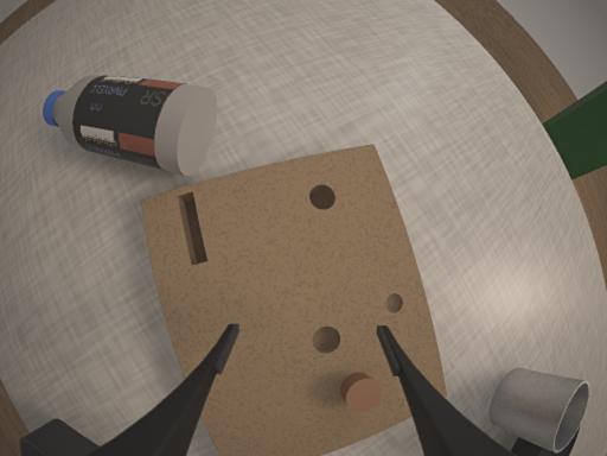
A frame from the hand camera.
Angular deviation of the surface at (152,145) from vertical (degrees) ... 36°
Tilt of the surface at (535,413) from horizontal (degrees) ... 90°
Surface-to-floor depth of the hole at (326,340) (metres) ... 0.007 m
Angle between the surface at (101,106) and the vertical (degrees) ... 72°
